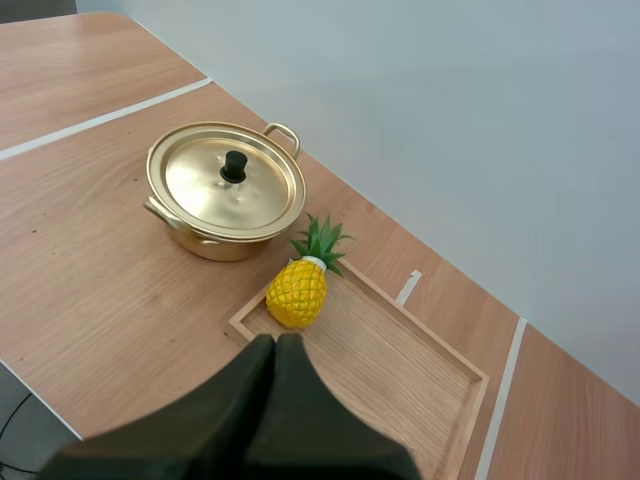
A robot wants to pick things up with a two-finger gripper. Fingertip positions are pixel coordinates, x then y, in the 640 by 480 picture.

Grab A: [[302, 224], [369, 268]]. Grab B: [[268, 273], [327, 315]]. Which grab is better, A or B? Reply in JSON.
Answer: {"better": "B", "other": "off_balance"}

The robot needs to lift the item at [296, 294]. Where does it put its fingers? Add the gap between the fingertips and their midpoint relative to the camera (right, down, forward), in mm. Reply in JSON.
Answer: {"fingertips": [[282, 264], [330, 294]], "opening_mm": 60, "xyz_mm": [-17, 38, 420]}

